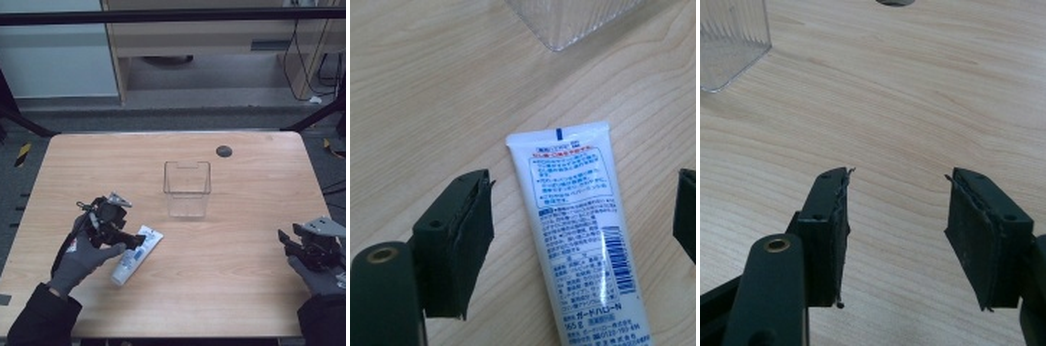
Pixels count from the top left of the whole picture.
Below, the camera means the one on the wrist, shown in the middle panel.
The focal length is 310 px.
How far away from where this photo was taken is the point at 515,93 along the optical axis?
0.201 metres

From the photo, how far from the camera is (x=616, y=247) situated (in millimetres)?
146

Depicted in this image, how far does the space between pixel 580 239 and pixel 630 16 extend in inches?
6.63

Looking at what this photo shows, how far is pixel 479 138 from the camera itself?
192 mm

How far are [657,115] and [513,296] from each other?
0.461ft

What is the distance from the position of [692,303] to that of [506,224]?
0.365 feet

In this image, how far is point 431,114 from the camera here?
0.645ft

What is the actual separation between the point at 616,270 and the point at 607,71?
0.429ft

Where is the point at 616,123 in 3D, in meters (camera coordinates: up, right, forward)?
(0.032, 0.059, 0.194)

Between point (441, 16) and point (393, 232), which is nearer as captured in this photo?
point (393, 232)

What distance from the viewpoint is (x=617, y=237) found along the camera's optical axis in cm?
14.9

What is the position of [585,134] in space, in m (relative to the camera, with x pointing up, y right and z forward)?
(0.023, 0.037, 0.183)

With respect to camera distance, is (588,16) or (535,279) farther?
(588,16)

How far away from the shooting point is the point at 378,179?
18.5 centimetres

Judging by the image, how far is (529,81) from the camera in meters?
0.203

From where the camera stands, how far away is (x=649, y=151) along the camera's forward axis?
0.188 metres

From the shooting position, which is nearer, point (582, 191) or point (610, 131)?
point (582, 191)
